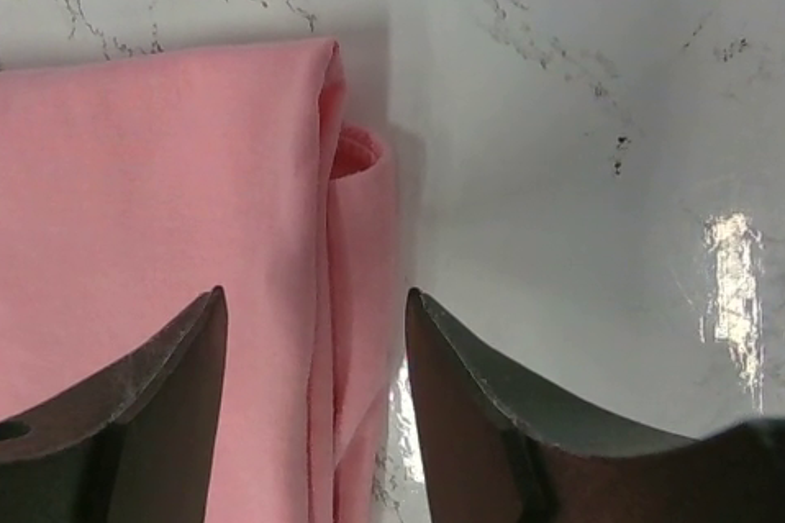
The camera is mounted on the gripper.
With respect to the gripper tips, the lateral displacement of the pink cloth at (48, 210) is 83 mm left.
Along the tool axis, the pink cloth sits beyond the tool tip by 51 mm.
